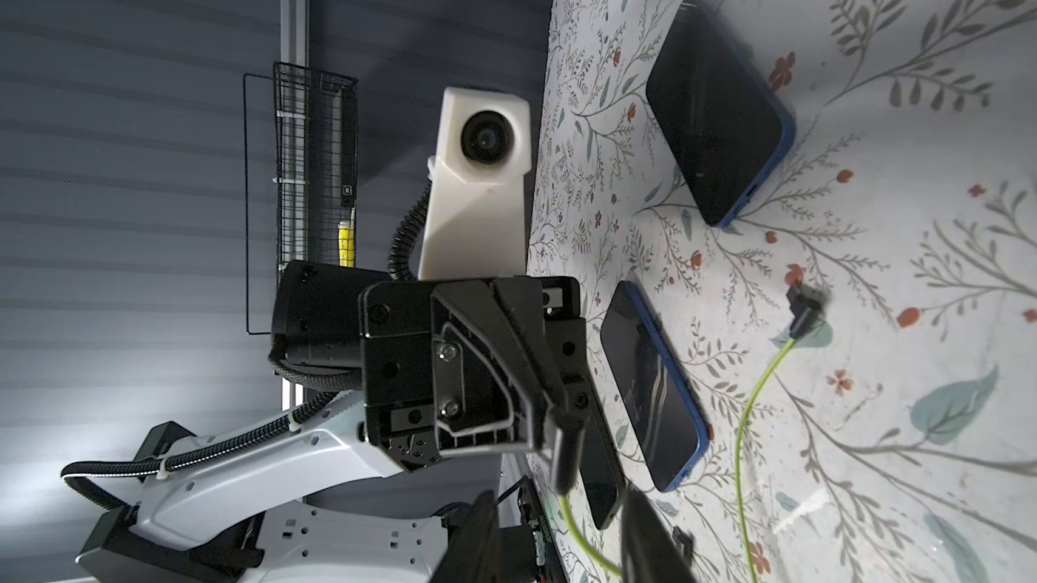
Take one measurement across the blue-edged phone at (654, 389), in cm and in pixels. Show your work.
True span ≈ 14.5 cm
Edge pixels: (616, 290), (687, 472)
Span in pixels = sqrt((687 - 616)^2 + (472 - 290)^2) = 195 px
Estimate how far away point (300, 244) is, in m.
0.630
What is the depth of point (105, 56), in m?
0.533
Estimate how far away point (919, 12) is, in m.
0.152
